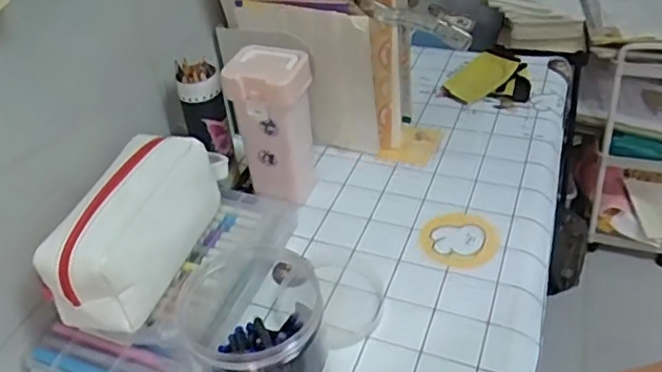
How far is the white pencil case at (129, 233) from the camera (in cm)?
56.3
